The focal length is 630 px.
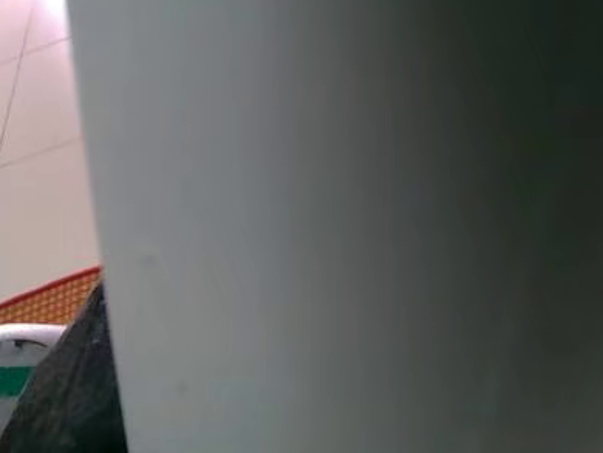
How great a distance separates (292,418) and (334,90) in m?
0.034

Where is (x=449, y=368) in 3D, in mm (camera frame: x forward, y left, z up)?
(63, -14, -14)

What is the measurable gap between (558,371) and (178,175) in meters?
0.042

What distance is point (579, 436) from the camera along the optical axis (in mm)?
68

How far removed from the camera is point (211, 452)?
2.75 inches

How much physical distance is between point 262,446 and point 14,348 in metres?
0.292

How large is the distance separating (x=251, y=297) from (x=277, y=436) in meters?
0.016

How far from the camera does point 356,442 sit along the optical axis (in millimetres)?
66

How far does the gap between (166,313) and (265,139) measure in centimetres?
2.3

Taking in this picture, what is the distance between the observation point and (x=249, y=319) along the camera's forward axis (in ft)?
0.208

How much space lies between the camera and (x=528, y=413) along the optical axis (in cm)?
6.5

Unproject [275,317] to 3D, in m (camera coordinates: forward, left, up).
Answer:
(0.062, 0.003, -0.009)

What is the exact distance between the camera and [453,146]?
0.178 feet

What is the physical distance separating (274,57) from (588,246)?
3.3cm

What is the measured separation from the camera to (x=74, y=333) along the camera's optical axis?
2.82 inches

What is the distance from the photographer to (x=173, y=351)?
68mm

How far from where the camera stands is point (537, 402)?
6.5cm

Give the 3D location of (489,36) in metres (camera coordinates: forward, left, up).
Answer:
(0.051, -0.015, 0.016)
